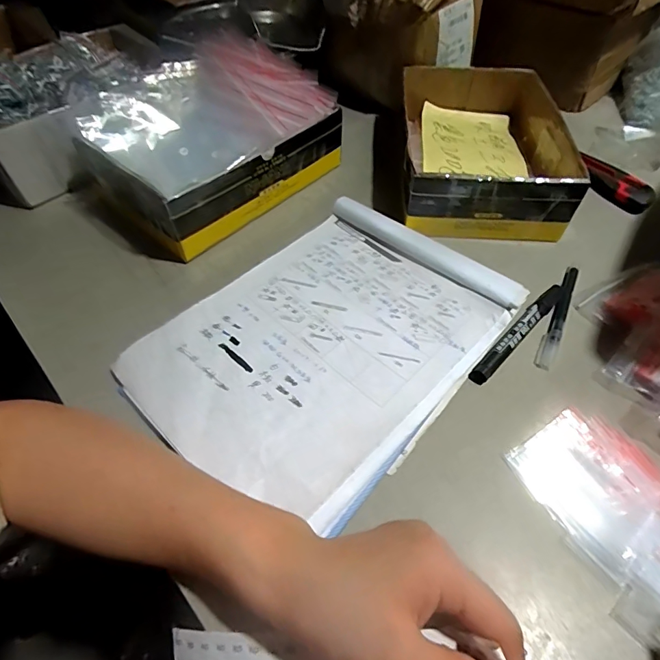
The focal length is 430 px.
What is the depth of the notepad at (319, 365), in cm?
37.6
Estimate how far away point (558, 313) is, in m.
0.40
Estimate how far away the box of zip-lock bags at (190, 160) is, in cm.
49.4
